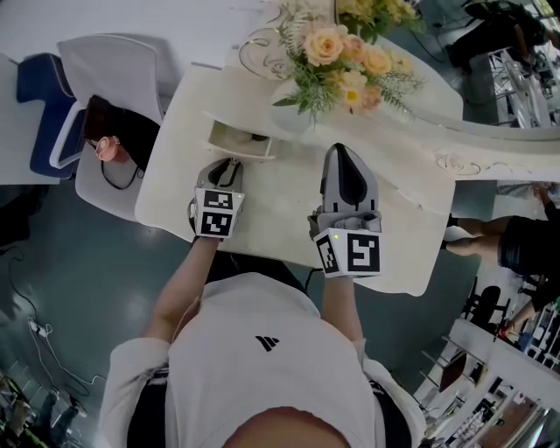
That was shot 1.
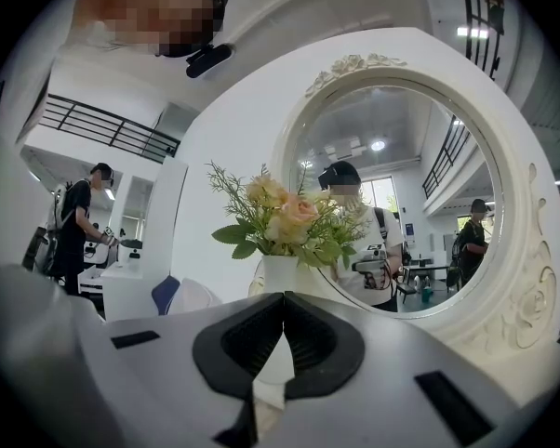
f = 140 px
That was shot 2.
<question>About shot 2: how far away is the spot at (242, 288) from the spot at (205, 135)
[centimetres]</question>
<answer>142.8 cm</answer>
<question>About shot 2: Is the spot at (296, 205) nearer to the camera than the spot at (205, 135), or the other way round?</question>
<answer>the spot at (296, 205)</answer>
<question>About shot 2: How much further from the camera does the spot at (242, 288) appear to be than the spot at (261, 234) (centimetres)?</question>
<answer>23.3 cm</answer>
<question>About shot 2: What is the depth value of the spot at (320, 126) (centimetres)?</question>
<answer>33.5 cm</answer>
